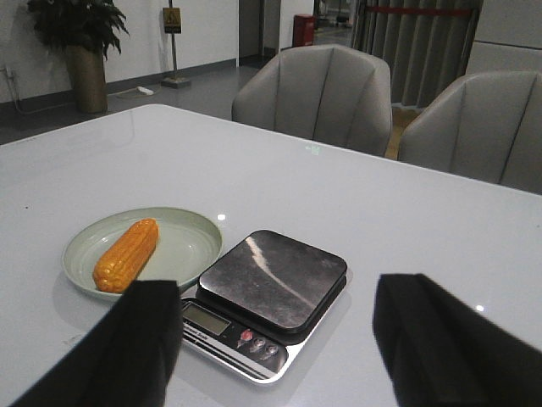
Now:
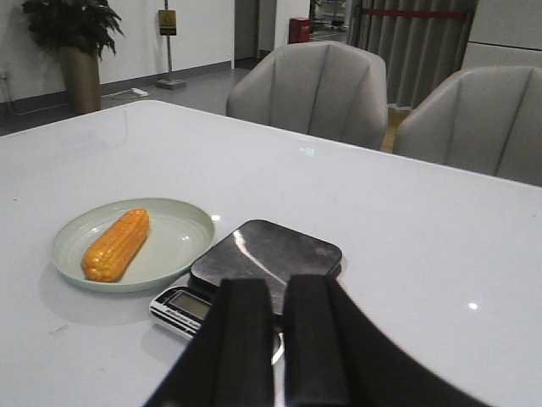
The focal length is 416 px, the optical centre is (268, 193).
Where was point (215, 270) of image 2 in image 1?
[223, 282]
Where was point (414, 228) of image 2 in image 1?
[418, 238]
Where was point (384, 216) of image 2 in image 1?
[388, 225]
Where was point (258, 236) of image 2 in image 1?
[265, 248]
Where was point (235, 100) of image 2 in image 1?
[241, 104]
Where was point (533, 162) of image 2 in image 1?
[537, 168]
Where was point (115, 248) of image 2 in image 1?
[125, 258]
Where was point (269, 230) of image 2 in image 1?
[275, 241]
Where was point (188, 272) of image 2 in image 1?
[196, 283]
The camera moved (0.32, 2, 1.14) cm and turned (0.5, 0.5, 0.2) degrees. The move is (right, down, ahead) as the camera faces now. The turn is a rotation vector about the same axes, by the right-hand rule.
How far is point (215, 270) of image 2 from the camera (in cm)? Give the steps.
Same point in image 1: (223, 282)
Lens distortion: small
With the camera's turn undone = (223, 282) rotated by (-0.5, -0.5, -0.2) degrees = (220, 286)
Disparity in y = 286 - 270 = 16 px
Pixels from centre = 286 - 193 = 93 px
Depth = (focal length * move down - pixels from centre * move ahead) / disparity = (416 * 2 - 93 * 1.14) / 16 = (832 - 106.02) / 16 = 725.98 / 16 = 45.4 cm
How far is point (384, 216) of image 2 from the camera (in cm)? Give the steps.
Same point in image 1: (388, 225)
Lens distortion: small
With the camera's turn undone = (388, 225) rotated by (-0.5, -0.5, -0.2) degrees = (384, 228)
Disparity in y = 228 - 216 = 12 px
Pixels from centre = 228 - 193 = 35 px
Depth = (focal length * move down - pixels from centre * move ahead) / disparity = (416 * 2 - 35 * 1.14) / 12 = (832 - 39.9) / 12 = 792.1 / 12 = 66.0 cm
